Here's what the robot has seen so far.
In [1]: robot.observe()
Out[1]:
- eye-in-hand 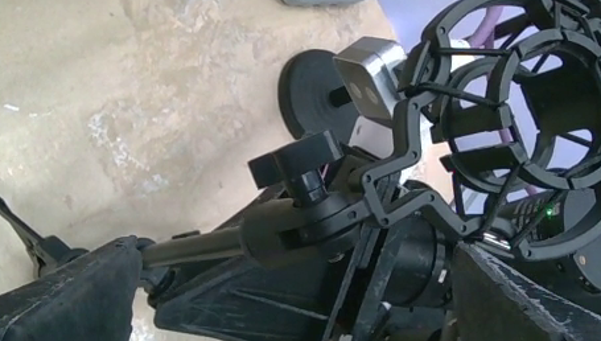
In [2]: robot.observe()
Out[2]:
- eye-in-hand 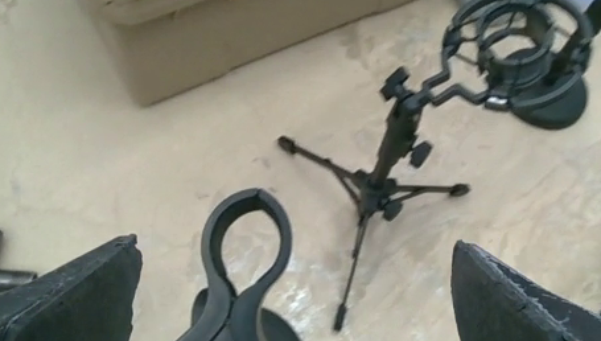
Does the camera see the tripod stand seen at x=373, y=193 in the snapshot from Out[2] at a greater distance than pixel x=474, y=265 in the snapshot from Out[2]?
yes

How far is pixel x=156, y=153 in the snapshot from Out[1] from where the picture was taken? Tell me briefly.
Roughly 448 millimetres.

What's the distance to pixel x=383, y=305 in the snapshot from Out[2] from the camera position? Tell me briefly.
516 millimetres or so.

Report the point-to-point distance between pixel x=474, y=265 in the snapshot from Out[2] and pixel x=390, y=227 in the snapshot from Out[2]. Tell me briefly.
It's about 435 millimetres.

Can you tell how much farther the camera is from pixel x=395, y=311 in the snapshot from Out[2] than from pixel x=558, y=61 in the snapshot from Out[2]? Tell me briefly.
Roughly 138 millimetres farther from the camera.

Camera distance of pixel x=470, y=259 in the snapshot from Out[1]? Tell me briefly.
I'd say 128 millimetres.

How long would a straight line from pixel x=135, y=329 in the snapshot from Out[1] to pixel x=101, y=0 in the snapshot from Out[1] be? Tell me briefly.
Around 249 millimetres.

